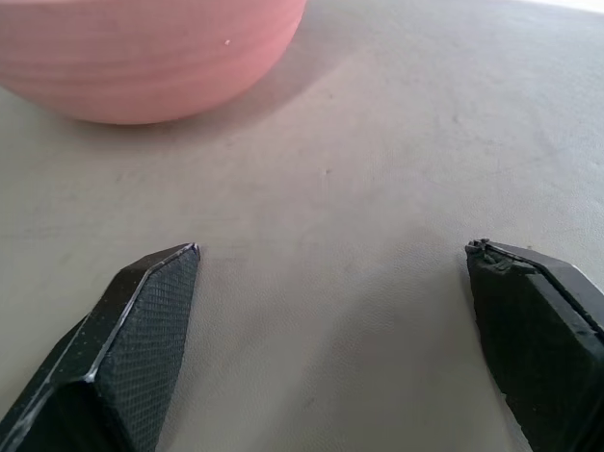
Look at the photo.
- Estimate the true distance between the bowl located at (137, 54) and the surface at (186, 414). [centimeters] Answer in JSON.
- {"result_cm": 9.4}
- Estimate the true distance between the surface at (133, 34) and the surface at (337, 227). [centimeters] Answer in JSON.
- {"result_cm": 7.6}
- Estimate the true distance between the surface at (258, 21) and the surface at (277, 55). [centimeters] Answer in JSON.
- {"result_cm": 3.0}
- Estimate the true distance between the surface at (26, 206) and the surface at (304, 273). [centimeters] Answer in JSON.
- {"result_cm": 9.4}
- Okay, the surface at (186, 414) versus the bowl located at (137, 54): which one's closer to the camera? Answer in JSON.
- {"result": "surface at (186, 414)"}
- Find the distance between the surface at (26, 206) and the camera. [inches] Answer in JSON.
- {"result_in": 4.8}
